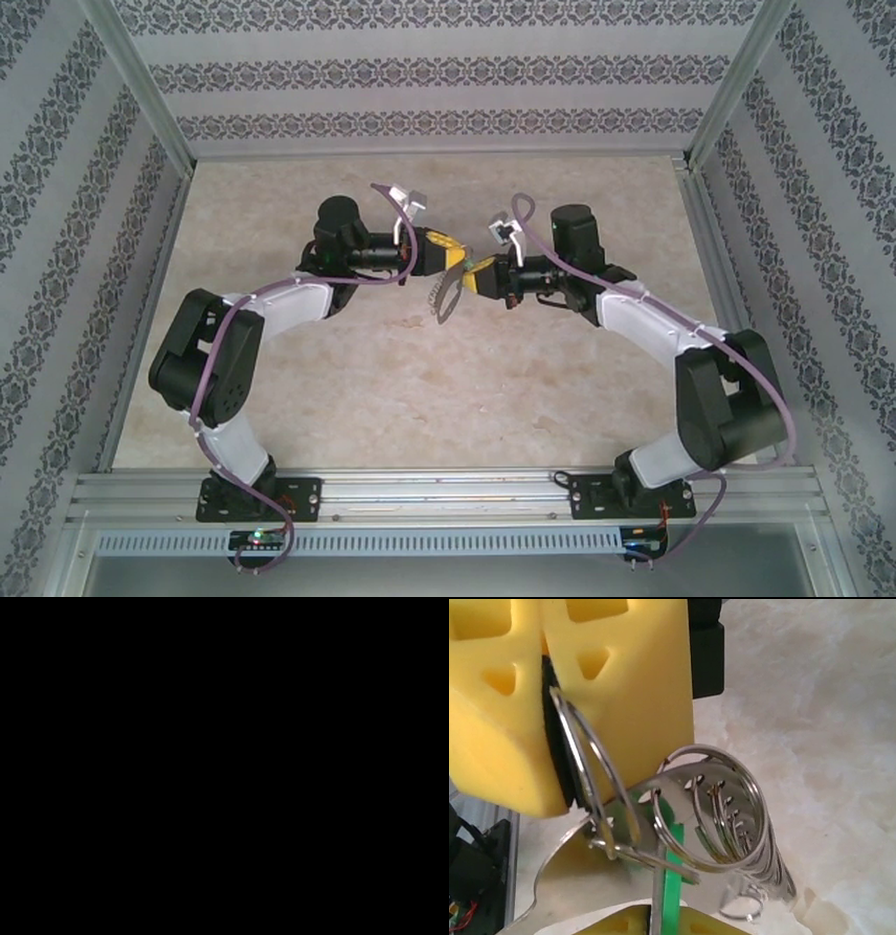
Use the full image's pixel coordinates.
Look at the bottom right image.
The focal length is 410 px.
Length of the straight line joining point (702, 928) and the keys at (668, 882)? approx. 1.7 centimeters
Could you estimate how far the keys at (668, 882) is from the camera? approx. 7.0 centimeters
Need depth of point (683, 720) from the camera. approx. 7.9 centimeters
